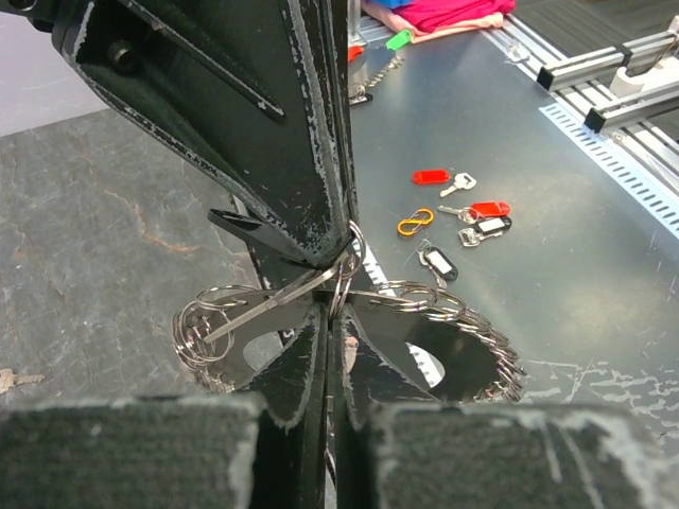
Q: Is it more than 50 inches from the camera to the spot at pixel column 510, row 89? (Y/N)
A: N
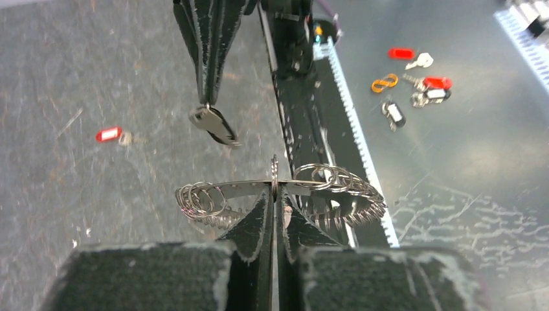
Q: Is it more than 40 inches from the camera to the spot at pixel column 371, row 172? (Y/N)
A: N
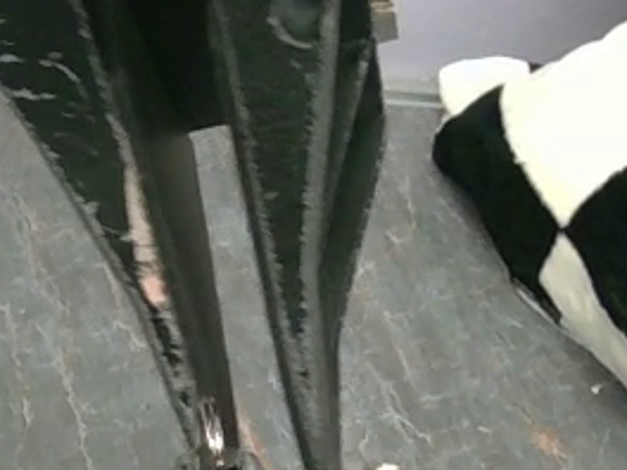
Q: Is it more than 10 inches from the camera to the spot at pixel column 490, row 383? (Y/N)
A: Y
